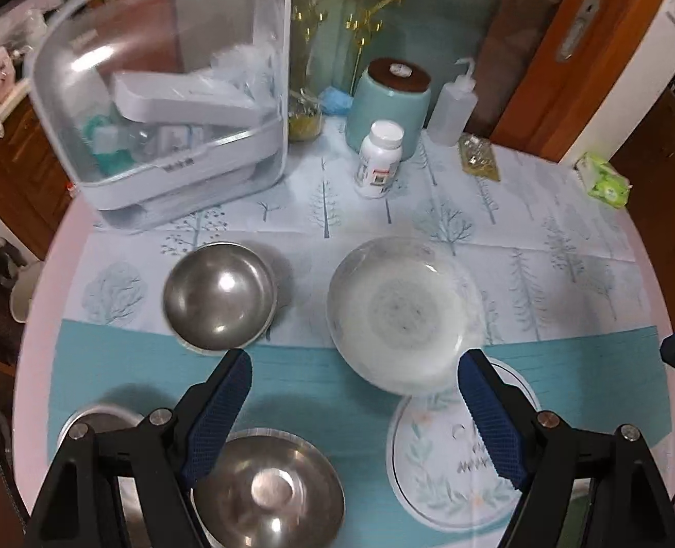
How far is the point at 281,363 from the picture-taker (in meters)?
0.308

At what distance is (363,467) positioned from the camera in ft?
0.882

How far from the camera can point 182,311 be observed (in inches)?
10.88

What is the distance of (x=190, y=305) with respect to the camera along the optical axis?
0.286 meters

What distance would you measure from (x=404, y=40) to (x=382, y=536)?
2.165ft

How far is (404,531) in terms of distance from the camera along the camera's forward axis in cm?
23.8

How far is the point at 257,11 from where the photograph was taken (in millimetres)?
220

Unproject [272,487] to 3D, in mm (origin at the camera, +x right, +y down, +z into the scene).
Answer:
(-59, 188, 229)

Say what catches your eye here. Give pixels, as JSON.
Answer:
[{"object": "table", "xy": [45, 333]}]

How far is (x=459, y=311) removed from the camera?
35.4 cm

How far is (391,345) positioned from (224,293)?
7.14 inches

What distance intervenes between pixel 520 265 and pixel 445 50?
0.377m

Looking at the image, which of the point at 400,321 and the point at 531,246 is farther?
the point at 531,246

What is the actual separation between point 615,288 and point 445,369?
1.330 feet

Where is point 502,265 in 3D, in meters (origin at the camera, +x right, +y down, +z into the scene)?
(0.229, -0.011, 0.399)

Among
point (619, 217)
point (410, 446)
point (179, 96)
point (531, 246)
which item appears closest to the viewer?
point (179, 96)

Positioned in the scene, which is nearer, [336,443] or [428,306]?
[336,443]

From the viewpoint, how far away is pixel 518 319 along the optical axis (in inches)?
14.29
